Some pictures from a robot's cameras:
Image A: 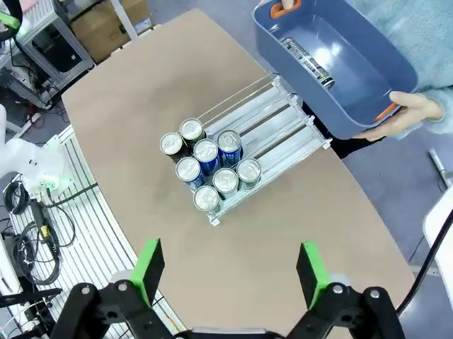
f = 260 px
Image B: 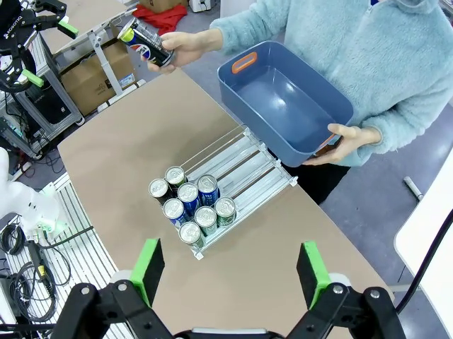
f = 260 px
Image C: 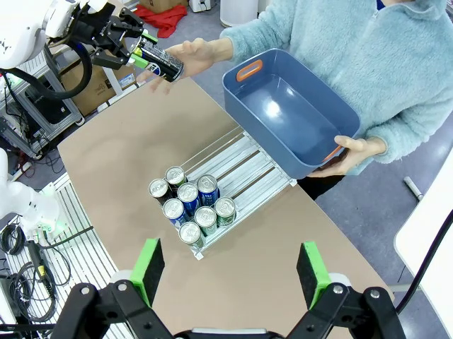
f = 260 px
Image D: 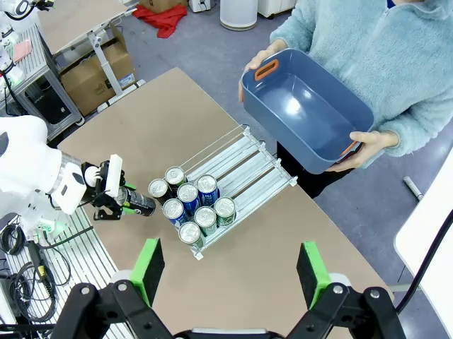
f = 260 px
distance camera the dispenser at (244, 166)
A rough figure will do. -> Around 0.80 m
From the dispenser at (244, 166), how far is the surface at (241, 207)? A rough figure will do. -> Around 0.13 m
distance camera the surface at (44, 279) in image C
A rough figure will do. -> Around 0.74 m
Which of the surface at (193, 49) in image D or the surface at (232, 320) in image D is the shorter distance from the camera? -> The surface at (232, 320) in image D
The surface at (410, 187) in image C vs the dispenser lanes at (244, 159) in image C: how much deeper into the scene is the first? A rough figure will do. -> Around 0.88 m
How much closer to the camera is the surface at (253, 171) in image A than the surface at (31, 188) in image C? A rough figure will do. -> 0.22 m
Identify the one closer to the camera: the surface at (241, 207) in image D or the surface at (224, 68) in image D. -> The surface at (241, 207) in image D
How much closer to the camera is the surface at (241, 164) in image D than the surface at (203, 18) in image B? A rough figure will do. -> 1.63 m
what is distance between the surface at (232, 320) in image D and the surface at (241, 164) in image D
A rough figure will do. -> Around 0.47 m
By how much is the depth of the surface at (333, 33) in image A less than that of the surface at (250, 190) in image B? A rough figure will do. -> 0.32 m
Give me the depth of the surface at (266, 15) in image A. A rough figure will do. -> Around 0.40 m
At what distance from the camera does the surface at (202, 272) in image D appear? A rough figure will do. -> Around 0.68 m
